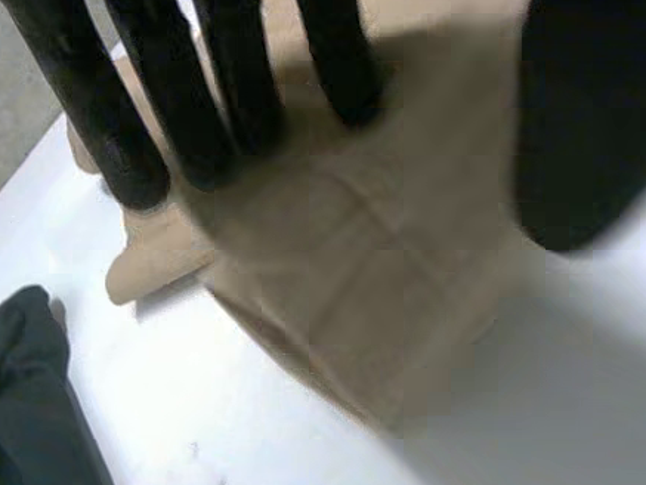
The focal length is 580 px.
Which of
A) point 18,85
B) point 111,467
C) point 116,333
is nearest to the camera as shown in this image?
point 111,467

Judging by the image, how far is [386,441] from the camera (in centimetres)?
18.8

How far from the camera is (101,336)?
0.340 m

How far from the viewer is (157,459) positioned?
25.2cm

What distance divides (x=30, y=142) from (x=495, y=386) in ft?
2.212

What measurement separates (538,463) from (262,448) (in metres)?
0.102

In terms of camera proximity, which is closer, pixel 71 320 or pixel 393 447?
pixel 393 447

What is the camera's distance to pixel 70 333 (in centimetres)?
36.7

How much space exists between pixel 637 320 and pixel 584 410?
0.098 feet

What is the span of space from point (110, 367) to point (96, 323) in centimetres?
4.7

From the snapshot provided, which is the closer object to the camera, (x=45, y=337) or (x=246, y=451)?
(x=246, y=451)

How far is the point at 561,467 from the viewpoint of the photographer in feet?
0.513

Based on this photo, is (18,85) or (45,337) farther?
(18,85)

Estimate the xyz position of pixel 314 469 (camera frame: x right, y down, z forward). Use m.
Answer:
(-0.003, 0.077, 0.199)

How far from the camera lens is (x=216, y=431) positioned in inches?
9.41

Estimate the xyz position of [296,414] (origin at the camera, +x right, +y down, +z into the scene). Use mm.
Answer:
(-10, 64, 217)

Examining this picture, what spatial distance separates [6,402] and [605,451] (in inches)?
11.70

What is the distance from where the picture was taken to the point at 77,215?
471 millimetres

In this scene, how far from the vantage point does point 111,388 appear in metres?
0.304

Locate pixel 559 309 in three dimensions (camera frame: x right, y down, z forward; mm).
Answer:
(71, 20, 177)

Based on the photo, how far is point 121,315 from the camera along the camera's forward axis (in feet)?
1.108

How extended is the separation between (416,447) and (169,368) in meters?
0.145

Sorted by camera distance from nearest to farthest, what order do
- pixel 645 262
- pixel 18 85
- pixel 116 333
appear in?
1. pixel 645 262
2. pixel 116 333
3. pixel 18 85
